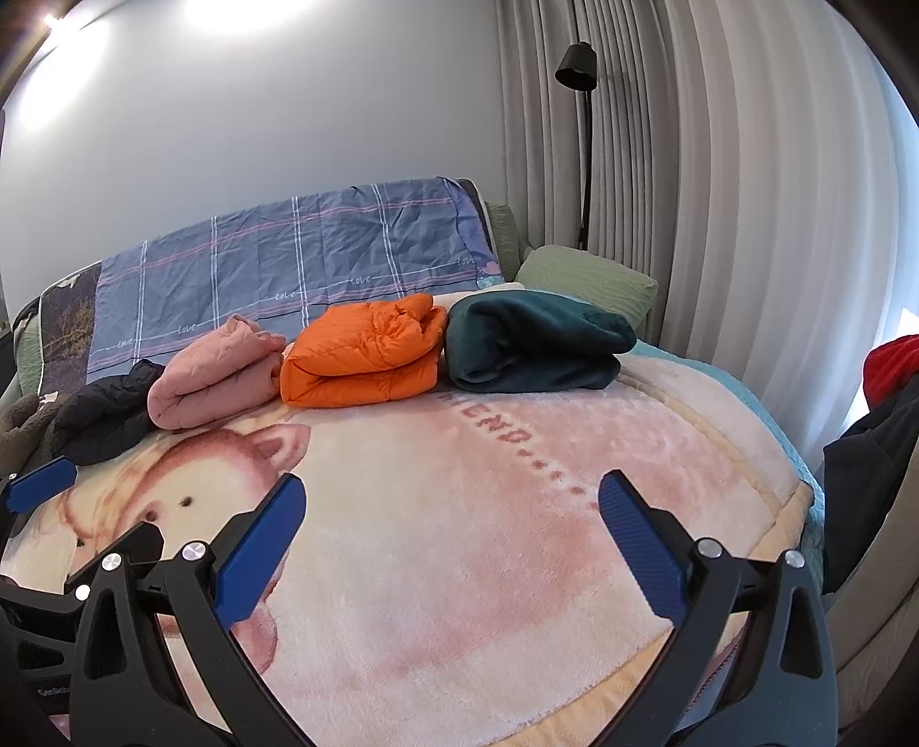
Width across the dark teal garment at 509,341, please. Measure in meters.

The real-world width of the dark teal garment at 509,341 is close to 0.126m.

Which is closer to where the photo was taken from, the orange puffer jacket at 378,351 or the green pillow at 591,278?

Between the green pillow at 591,278 and the orange puffer jacket at 378,351, the nearer to the camera turns out to be the orange puffer jacket.

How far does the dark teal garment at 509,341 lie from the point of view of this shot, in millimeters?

The distance from the camera to the dark teal garment at 509,341 is 434mm.

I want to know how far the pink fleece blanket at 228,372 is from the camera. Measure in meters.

The camera sees the pink fleece blanket at 228,372 at a depth of 0.424m.

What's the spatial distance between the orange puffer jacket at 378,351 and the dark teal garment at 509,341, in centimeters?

Between the orange puffer jacket at 378,351 and the dark teal garment at 509,341, the distance is 16.1cm.

